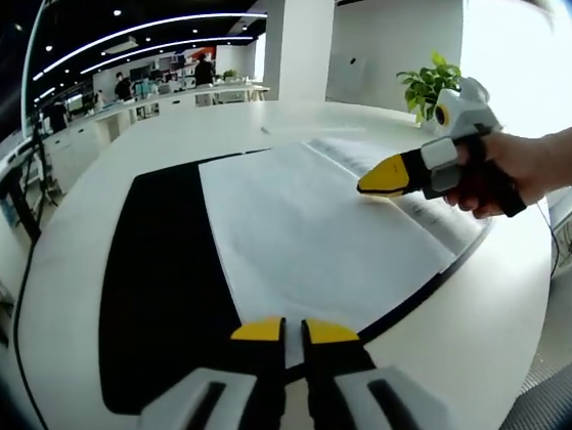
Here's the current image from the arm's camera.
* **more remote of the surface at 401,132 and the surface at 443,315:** The surface at 401,132
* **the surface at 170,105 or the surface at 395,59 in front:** The surface at 170,105
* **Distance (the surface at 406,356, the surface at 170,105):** 241.3cm
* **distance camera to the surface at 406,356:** 9.8cm
